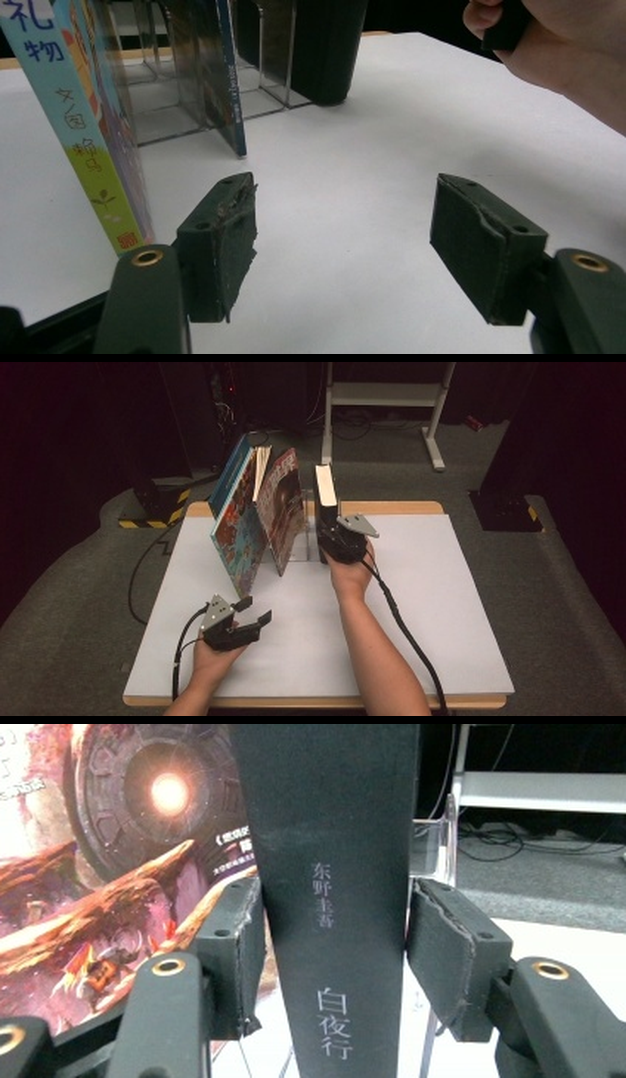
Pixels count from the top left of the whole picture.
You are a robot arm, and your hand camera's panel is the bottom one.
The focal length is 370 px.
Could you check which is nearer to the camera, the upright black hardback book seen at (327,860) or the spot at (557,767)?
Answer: The upright black hardback book seen at (327,860)
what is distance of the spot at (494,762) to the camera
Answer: 1608 millimetres
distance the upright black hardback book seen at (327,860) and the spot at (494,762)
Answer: 1812 millimetres
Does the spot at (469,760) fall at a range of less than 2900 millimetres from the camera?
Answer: Yes
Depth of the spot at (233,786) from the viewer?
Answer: 206 millimetres
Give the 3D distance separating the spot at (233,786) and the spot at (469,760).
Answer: 1707 millimetres
